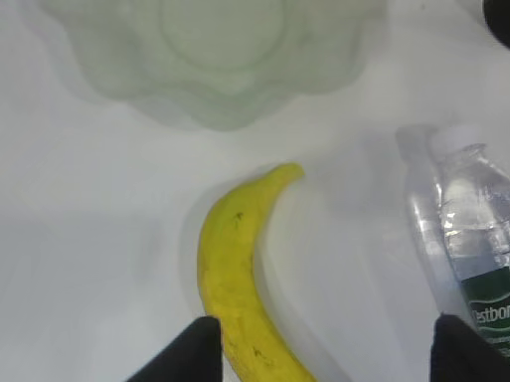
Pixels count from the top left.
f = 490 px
Input: After mirroring the image top-to-bottom, is the bottle located at column 508, row 288 on the left or right side?
Options: right | left
Output: right
Input: For a narrow frame that holds only half the photo, right or left, which half should go in so the bottle located at column 508, row 288 is included?
Options: left | right
Output: right
